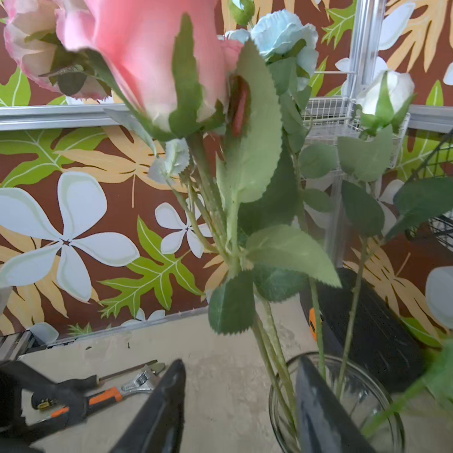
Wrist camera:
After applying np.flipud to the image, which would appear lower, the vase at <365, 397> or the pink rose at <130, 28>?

The pink rose

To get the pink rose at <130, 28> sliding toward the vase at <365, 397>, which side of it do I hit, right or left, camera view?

Left

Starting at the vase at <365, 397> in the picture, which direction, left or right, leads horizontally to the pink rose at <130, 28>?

Left

